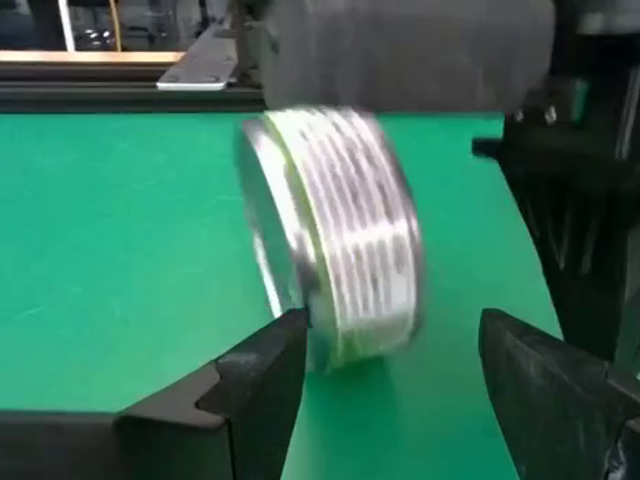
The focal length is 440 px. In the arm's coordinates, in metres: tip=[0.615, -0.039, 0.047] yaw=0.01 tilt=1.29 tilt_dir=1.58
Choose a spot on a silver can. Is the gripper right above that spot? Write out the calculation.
Silver can: pixel (331, 240)
Where the gripper would land: (387, 433)
Gap right in the image ≈ -0.017 m
Gap up in the image ≈ 0.015 m
Image right, in the arm's axes = (cos(yaw), sin(yaw)) = (cos(0.01), sin(0.01)) = (1.000, 0.010)
Image up, in the arm's axes = (-sin(yaw), cos(yaw)) = (-0.010, 1.000)
Move = gap right × image right + gap up × image up = -0.017 × (1.000, 0.010) + 0.015 × (-0.010, 1.000) = (-0.017, 0.015) m
Goal = tip + move = (0.615, -0.039) + (-0.017, 0.015) = (0.598, -0.024) m
Distance to move = √((-0.017)² + 0.015²) = 0.023 m
Lined up (within 0.02 m)? 0.023 ≥ 0.02, so no
